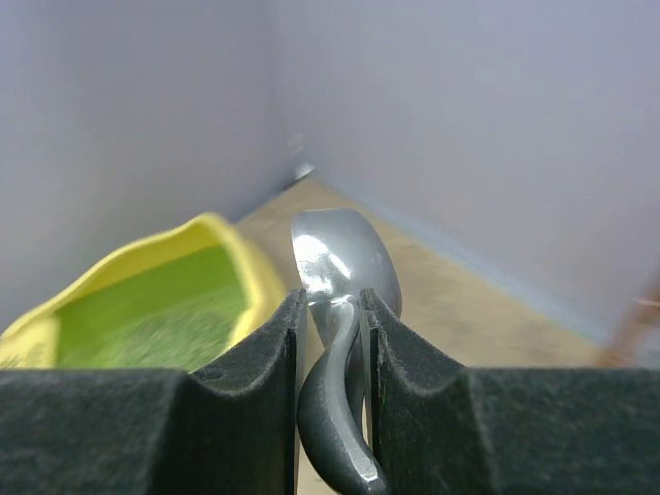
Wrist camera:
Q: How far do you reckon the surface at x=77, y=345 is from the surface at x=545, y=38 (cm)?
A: 68.9 cm
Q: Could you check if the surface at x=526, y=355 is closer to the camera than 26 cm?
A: nope
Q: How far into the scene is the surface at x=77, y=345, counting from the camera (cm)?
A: 57.5 cm
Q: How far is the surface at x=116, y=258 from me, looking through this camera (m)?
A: 0.521 m
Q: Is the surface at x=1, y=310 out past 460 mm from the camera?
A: yep
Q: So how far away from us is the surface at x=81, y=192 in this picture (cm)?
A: 57.9 cm
